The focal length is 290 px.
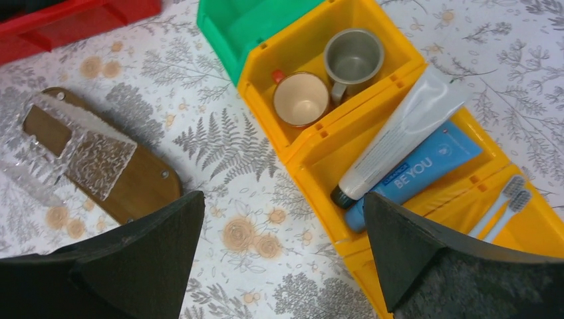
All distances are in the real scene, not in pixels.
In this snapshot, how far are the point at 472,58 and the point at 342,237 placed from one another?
0.269m

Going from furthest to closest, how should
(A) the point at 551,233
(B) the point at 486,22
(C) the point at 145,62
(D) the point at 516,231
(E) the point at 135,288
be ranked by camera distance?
(C) the point at 145,62 → (B) the point at 486,22 → (D) the point at 516,231 → (A) the point at 551,233 → (E) the point at 135,288

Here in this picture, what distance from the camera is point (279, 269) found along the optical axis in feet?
1.154

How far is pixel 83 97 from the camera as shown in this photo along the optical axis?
0.454m

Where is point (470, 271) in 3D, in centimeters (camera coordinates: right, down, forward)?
(4.1, 2.4, 6.3)

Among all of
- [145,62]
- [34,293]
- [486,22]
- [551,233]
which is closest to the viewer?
[34,293]

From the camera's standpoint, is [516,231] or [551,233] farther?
[516,231]

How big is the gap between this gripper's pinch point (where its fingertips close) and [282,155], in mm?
186

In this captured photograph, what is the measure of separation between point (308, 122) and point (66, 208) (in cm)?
38.8

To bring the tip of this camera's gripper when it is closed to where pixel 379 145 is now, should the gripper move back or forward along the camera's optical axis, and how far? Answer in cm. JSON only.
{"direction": "forward", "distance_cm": 14.3}

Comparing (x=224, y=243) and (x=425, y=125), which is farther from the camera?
(x=224, y=243)

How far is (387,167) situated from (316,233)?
119 mm

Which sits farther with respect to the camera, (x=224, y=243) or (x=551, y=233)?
(x=224, y=243)

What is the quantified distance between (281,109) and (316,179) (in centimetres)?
9.6

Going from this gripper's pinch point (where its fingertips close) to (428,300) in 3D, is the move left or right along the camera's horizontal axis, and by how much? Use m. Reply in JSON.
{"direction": "right", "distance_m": 0.042}

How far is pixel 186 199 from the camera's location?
12.7 centimetres

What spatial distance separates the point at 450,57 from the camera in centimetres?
35.2

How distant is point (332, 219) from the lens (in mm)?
311

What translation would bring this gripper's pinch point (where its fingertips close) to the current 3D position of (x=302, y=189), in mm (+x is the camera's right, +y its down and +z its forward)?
(21, 12, 179)

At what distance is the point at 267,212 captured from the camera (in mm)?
366

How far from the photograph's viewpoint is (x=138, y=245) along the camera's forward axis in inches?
3.32

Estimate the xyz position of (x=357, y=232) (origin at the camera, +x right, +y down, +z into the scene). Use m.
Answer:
(0.079, 0.077, 0.314)

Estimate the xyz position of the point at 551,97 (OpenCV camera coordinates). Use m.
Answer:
(0.303, -0.074, 0.323)

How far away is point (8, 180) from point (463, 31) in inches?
27.64

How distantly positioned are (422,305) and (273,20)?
0.408 m

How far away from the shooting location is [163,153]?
40.9cm

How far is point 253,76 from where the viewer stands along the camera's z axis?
0.344 meters
